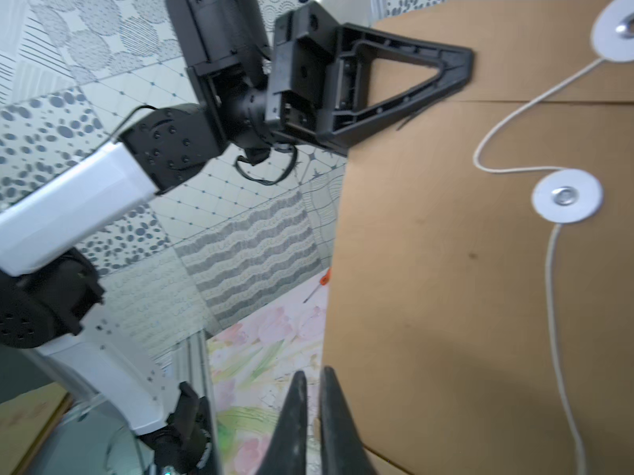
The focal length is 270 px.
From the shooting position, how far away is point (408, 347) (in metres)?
0.180

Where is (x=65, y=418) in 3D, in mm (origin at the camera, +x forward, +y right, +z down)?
(619, -597, 401)

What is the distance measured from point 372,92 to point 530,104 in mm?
84

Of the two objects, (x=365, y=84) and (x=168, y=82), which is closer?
(x=365, y=84)

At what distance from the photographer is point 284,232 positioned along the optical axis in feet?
2.517

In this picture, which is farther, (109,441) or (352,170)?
(109,441)

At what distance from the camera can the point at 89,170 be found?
0.219 m

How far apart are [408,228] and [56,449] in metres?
0.854

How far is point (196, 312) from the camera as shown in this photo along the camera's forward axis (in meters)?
0.729

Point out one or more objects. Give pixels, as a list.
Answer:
- flap button (633, 25)
- white string (550, 288)

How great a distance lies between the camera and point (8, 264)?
242mm

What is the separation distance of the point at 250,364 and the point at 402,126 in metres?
0.611

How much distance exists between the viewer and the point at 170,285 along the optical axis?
67.1 centimetres

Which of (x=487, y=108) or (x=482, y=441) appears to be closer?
(x=487, y=108)

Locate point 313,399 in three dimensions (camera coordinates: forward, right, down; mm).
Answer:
(503, -7, 283)

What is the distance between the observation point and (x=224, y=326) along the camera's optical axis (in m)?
0.787

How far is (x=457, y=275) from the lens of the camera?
159 millimetres

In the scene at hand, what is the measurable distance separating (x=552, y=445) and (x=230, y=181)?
647 millimetres
